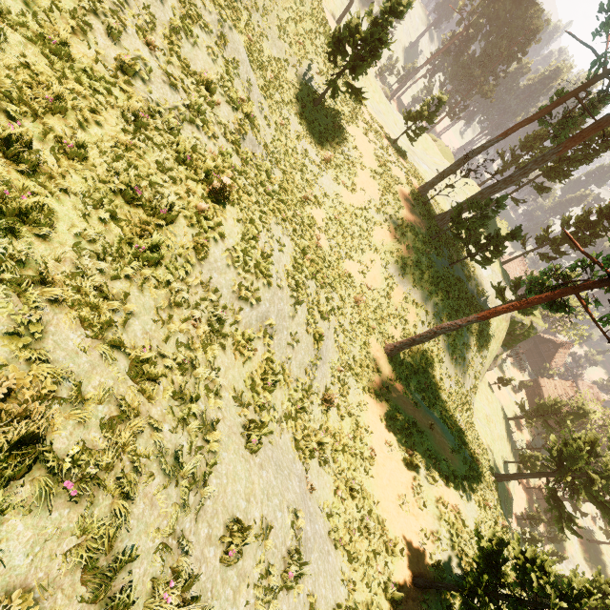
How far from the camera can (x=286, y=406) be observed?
31.2ft

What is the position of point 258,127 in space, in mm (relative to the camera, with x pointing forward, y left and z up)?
(14180, 2149, 8264)

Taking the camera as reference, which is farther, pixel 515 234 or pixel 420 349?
pixel 515 234

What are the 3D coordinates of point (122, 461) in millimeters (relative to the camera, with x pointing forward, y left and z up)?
(3430, 2052, -1763)

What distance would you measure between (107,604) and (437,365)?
24.6 meters

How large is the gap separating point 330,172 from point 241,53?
1053 cm

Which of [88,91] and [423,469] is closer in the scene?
[88,91]

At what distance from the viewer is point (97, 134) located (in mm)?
5770

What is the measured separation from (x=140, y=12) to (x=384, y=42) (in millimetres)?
18528

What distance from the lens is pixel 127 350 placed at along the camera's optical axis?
4285mm

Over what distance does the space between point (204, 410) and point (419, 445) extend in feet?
48.0

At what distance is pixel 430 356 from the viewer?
23547 millimetres

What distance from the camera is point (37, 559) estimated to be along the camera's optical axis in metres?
2.38

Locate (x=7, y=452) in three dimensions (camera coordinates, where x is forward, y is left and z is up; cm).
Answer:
(250, 245, -121)

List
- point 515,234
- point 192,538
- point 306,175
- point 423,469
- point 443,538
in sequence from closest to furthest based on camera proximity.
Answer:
point 192,538 → point 443,538 → point 423,469 → point 306,175 → point 515,234

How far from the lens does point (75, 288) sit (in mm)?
3932

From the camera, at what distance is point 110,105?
652 centimetres

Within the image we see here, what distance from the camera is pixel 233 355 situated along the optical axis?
769cm

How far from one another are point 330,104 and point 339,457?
27.3 metres

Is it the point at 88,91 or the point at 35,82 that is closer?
the point at 35,82

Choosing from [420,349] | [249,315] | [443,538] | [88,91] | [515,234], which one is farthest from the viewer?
[515,234]

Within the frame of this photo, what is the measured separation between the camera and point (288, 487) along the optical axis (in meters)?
7.38

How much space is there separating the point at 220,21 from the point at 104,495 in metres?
16.2
